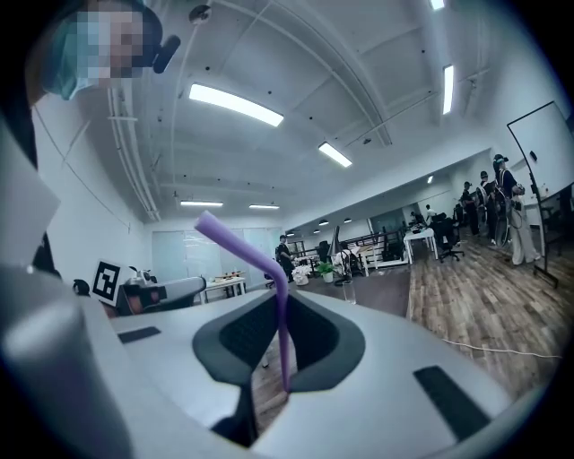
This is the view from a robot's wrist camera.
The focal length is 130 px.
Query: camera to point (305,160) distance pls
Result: 4.016 m
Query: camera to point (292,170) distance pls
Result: 4.470 m
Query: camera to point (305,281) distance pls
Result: 1.327 m
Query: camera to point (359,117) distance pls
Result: 2.376 m
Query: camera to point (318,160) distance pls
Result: 4.040 m
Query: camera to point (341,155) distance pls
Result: 2.570 m
